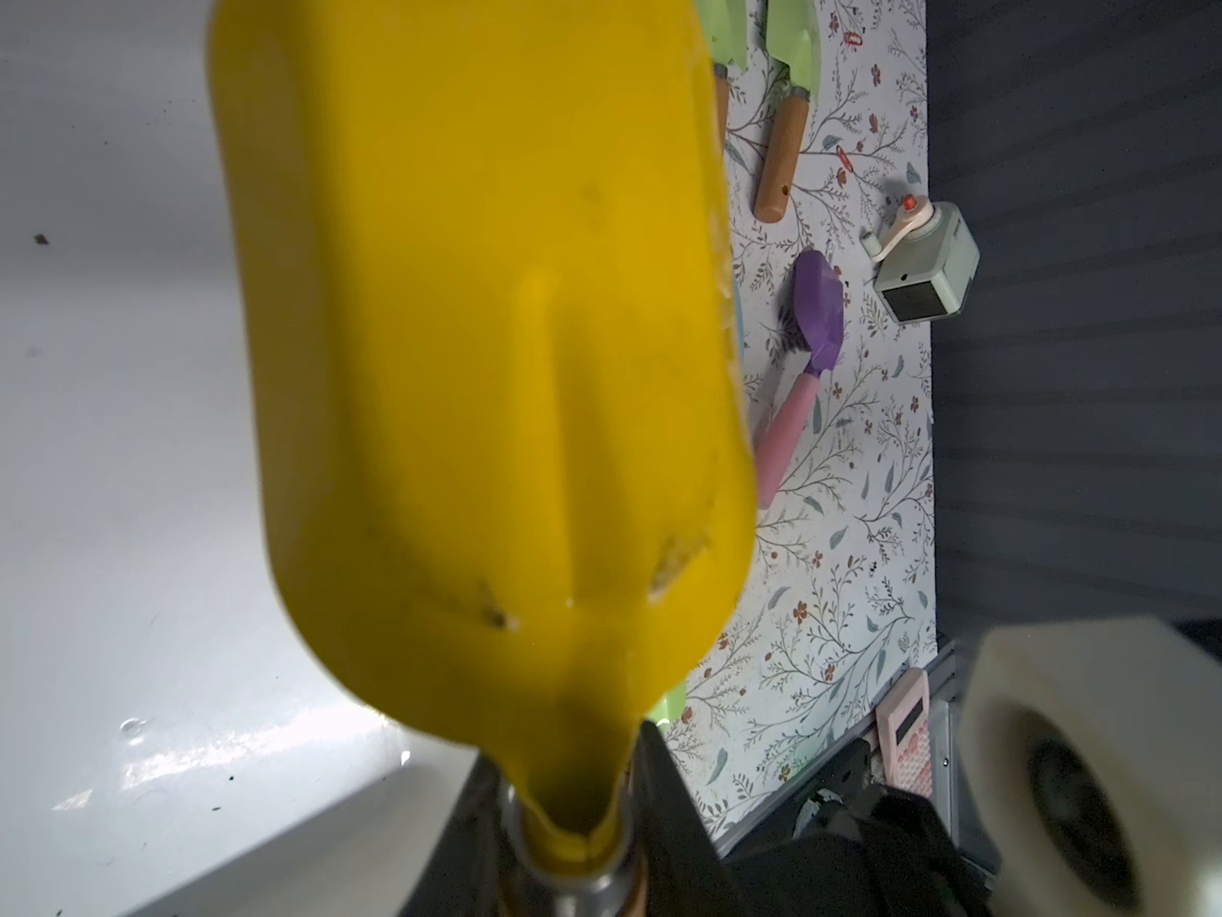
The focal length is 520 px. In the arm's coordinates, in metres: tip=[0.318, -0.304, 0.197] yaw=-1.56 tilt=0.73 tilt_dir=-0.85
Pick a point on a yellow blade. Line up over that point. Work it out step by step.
Yellow blade: pixel (480, 202)
Where the gripper would land: (360, 569)
Offset right in the picture: about -0.031 m (measured parallel to the ground, though from here the point appears right of the landing spot)
Offset up in the picture: about 0.075 m
Picture right, in the arm's axes = (cos(yaw), sin(yaw)) = (cos(-1.56), sin(-1.56)) = (0.011, -1.000)
Picture up, in the arm's axes = (-sin(yaw), cos(yaw)) = (1.000, 0.011)
Move = offset right * picture right + offset up * picture up = -0.031 * (0.011, -1.000) + 0.075 * (1.000, 0.011) = (0.075, 0.032) m
Goal = tip + move = (0.318, -0.304) + (0.075, 0.032) = (0.393, -0.272) m
Length of the move = sqrt(0.075^2 + 0.032^2) = 0.082 m
Lined up before moving (within 0.02 m)? 0.082 >= 0.02, so no
